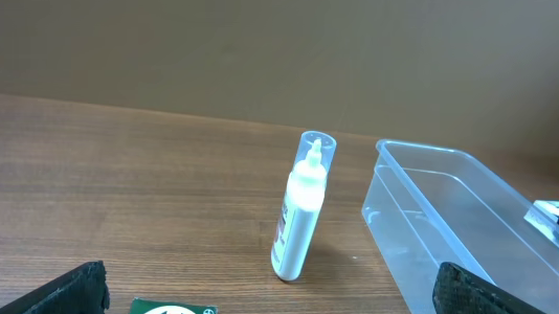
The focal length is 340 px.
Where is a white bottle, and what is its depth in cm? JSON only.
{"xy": [306, 185], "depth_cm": 27.5}
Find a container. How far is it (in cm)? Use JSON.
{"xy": [483, 234], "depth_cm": 37.5}
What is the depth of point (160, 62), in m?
0.538
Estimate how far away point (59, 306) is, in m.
0.074
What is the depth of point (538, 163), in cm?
71.4
